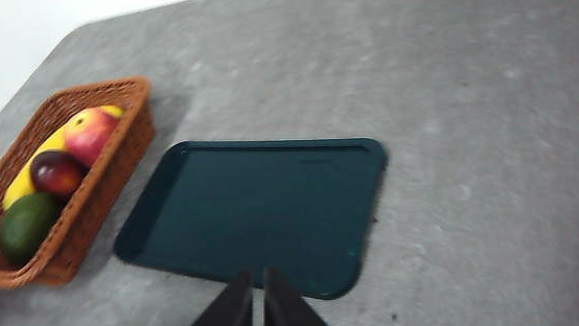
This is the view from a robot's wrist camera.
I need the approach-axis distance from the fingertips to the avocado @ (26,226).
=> Roughly 13.2 inches.
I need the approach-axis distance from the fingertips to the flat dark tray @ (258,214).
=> Roughly 11.8 inches.
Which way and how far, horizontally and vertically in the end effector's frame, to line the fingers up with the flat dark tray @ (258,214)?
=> Right: 0.1 inches, down: 5.1 inches.
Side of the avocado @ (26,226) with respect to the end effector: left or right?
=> Left.
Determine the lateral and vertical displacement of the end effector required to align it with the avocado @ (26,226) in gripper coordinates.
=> Left: 9.4 inches, down: 6.3 inches.
